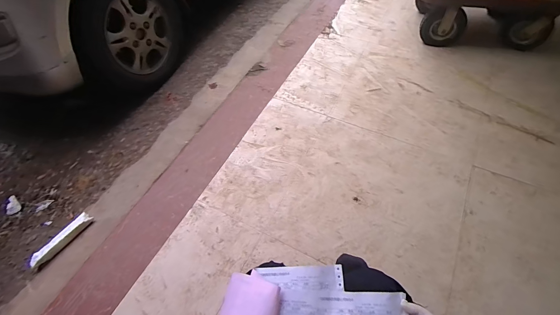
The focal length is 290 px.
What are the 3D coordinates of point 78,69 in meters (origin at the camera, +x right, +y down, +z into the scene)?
(-0.882, -0.384, 1.253)

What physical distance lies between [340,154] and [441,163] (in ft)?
1.356

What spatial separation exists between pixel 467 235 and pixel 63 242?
1.422 m

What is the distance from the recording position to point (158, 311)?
34.92 inches

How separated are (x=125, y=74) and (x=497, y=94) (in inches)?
73.10

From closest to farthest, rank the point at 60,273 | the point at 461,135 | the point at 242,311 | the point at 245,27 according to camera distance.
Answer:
the point at 242,311 < the point at 60,273 < the point at 461,135 < the point at 245,27

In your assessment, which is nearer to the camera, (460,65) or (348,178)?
(348,178)

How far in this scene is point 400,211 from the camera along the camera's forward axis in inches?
41.16

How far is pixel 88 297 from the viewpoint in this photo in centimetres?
91.5

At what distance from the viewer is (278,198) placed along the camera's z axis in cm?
109.7

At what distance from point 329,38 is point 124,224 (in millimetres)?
1450

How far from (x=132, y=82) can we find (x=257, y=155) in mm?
866

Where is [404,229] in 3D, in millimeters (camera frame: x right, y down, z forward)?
(439, 253, 1007)

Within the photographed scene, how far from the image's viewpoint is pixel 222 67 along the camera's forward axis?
1622 mm

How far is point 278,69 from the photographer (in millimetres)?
1509

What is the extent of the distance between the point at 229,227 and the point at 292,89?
76.3 cm

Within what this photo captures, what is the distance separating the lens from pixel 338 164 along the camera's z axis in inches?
46.81

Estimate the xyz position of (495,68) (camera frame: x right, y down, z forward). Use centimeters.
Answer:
(110.3, -45.6, 146.4)

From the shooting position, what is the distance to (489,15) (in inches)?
67.41

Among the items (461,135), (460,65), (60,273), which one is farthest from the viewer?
(460,65)

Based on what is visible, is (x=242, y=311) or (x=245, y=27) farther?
(x=245, y=27)

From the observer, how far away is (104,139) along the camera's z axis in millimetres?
1435

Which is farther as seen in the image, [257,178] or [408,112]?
[408,112]
